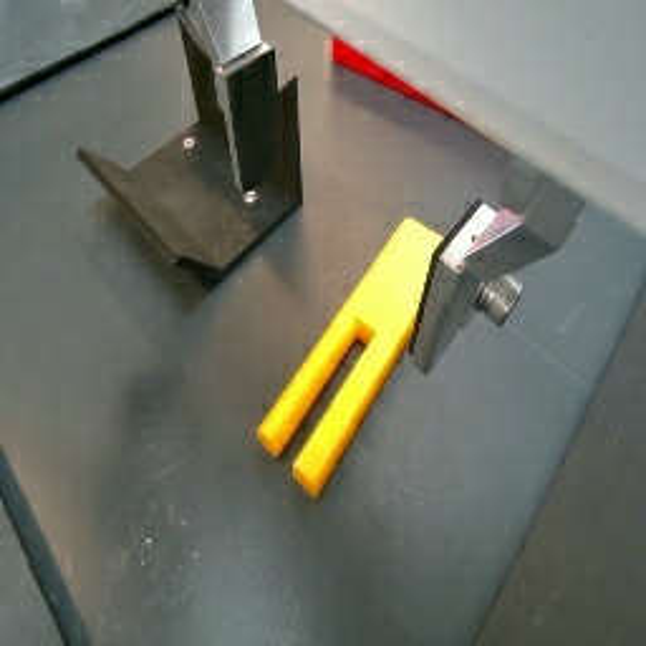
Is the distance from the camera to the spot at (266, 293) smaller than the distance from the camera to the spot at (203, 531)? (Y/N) N
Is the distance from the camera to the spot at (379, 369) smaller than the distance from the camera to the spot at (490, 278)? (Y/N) N
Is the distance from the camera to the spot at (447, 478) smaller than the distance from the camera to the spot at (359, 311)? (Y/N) Y
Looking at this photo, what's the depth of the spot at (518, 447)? around 20.9 centimetres
